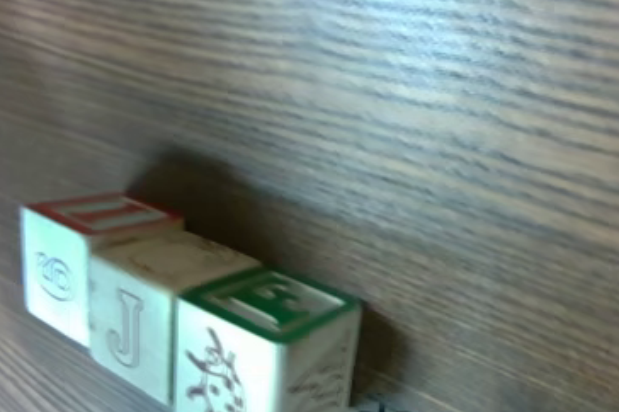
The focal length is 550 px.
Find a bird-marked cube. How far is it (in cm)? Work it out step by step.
Location: (264, 322)
Opposite edges: (175, 355), (349, 382)
Size in pixels = √((349 - 175)² + (382 - 355)²) = 176 px
Real size ≈ 3.9 cm
Depth = focal length × real size / size in pixels = 550 × 3.9 / 176 = 12.2 cm
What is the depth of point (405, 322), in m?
0.124
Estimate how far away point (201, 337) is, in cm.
11.4
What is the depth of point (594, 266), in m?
0.101
